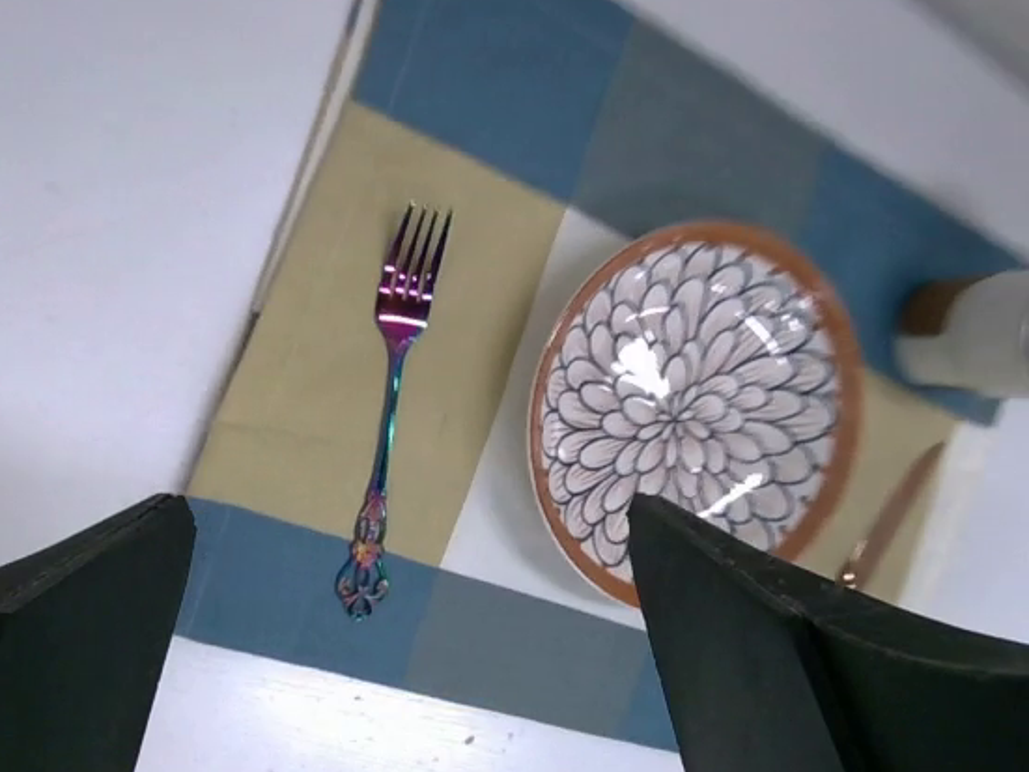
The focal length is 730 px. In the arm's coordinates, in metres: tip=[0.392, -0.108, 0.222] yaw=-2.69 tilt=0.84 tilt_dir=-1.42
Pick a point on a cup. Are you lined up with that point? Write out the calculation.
Cup: pixel (960, 328)
Spot straight below the gripper: (290, 426)
Gap right in the image ≈ 0.372 m
Gap up in the image ≈ 0.045 m
Image right, in the arm's axes = (cos(yaw), sin(yaw)) = (cos(-2.69), sin(-2.69)) = (-0.900, -0.436)
Image up, in the arm's axes = (-sin(yaw), cos(yaw)) = (0.436, -0.900)
Move = gap right · image right + gap up · image up = 0.372 · (-0.900, -0.436) + 0.045 · (0.436, -0.900) = (-0.315, -0.203) m
New position = tip + move = (0.392, -0.108) + (-0.315, -0.203) = (0.077, -0.311) m
Length of the move = √((-0.315)² + (-0.203)²) = 0.375 m
Lined up (within 0.02 m)? 0.375 ≥ 0.02, so no
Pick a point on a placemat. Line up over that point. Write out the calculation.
Placemat: pixel (516, 101)
Spot straight below the gripper: (290, 426)
Gap right in the image ≈ 0.114 m
Gap up in the image ≈ 0.156 m
Image right, in the arm's axes = (cos(yaw), sin(yaw)) = (cos(-2.69), sin(-2.69)) = (-0.900, -0.436)
Image up, in the arm's axes = (-sin(yaw), cos(yaw)) = (0.436, -0.900)
Move = gap right · image right + gap up · image up = 0.114 · (-0.900, -0.436) + 0.156 · (0.436, -0.900) = (-0.035, -0.190) m
New position = tip + move = (0.392, -0.108) + (-0.035, -0.190) = (0.357, -0.298) m
Length of the move = √((-0.035)² + (-0.190)²) = 0.193 m
Lined up already (within 0.02 m)? 0.193 ≥ 0.02, so no
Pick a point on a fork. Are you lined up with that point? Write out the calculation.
Fork: pixel (408, 271)
Spot straight below the gripper: (290, 426)
Gap right in the image ≈ 0.057 m
Gap up in the image ≈ 0.072 m
Image right, in the arm's axes = (cos(yaw), sin(yaw)) = (cos(-2.69), sin(-2.69)) = (-0.900, -0.436)
Image up, in the arm's axes = (-sin(yaw), cos(yaw)) = (0.436, -0.900)
Move = gap right · image right + gap up · image up = 0.057 · (-0.900, -0.436) + 0.072 · (0.436, -0.900) = (-0.020, -0.090) m
New position = tip + move = (0.392, -0.108) + (-0.020, -0.090) = (0.372, -0.198) m
Length of the move = √((-0.020)² + (-0.090)²) = 0.092 m
Lined up (within 0.02 m)? 0.092 ≥ 0.02, so no
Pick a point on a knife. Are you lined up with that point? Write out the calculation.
Knife: pixel (869, 550)
Spot straight below the gripper: (290, 426)
Gap right in the image ≈ 0.363 m
Gap up in the image ≈ -0.094 m
Image right, in the arm's axes = (cos(yaw), sin(yaw)) = (cos(-2.69), sin(-2.69)) = (-0.900, -0.436)
Image up, in the arm's axes = (-sin(yaw), cos(yaw)) = (0.436, -0.900)
Move = gap right · image right + gap up · image up = 0.363 · (-0.900, -0.436) + (-0.094) · (0.436, -0.900) = (-0.368, -0.074) m
New position = tip + move = (0.392, -0.108) + (-0.368, -0.074) = (0.024, -0.182) m
Length of the move = √((-0.368)² + (-0.074)²) = 0.375 m
Lined up (within 0.02 m)? 0.375 ≥ 0.02, so no
